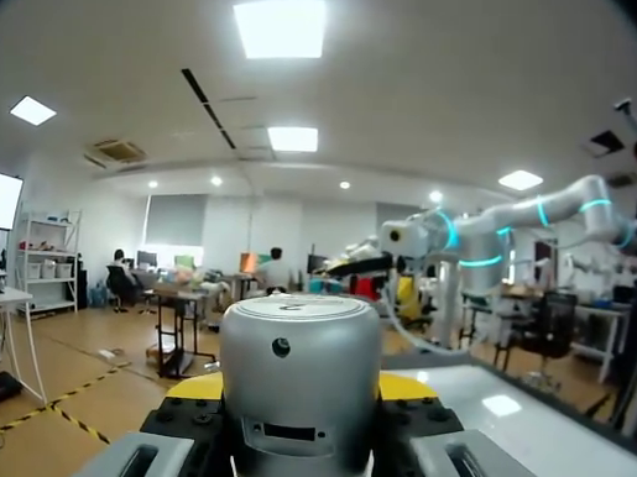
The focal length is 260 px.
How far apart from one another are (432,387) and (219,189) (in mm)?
5050

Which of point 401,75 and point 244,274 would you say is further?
point 244,274

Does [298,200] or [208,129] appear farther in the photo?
[298,200]

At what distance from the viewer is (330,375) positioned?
2.48 inches

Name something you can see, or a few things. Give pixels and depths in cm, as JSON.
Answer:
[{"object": "probe", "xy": [301, 415], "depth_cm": 6.1}]

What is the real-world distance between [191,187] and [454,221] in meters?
5.02

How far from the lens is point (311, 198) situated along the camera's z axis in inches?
203.87

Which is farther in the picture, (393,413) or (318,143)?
(318,143)

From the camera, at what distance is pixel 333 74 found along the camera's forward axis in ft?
6.51

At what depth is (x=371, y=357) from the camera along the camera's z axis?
7.2 centimetres

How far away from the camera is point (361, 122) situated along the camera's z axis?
108.92 inches

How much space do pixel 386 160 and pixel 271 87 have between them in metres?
2.13

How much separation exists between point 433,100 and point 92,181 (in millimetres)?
5505

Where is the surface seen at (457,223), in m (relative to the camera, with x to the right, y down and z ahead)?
(0.323, -0.042, 0.552)

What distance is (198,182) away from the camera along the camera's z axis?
14.544 feet

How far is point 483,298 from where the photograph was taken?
6.906 feet

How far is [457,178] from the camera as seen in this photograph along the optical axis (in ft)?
12.95

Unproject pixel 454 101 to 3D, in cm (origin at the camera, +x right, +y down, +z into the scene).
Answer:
(133.4, -136.8, 207.2)
